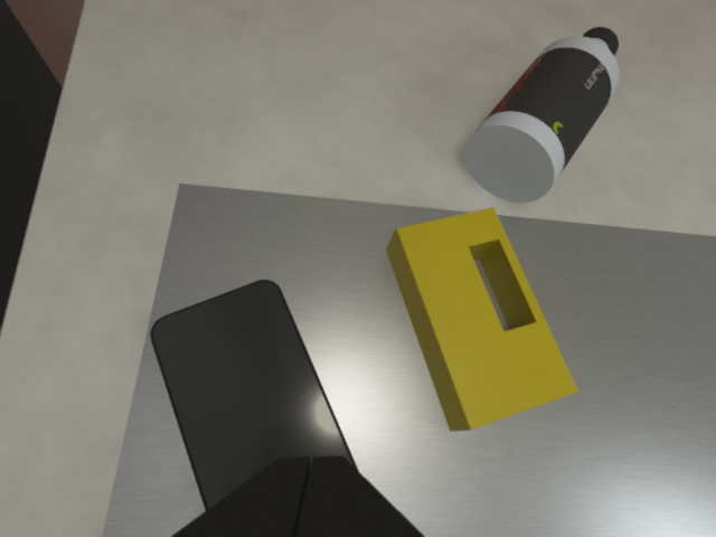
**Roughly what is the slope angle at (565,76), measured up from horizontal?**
9 deg

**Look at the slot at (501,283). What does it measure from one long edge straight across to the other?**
2.2 cm

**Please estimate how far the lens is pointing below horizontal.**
67 deg

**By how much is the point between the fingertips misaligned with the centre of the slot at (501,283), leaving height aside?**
14.8 cm

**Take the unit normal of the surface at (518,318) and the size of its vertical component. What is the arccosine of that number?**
90 deg

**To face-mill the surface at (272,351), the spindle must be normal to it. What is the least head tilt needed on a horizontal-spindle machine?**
90 deg

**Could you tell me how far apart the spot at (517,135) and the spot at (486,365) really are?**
14.1 cm

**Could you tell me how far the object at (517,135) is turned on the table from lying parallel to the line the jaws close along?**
51 deg

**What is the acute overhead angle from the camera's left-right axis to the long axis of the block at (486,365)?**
73 deg

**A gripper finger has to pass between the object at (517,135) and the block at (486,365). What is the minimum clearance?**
3.3 cm

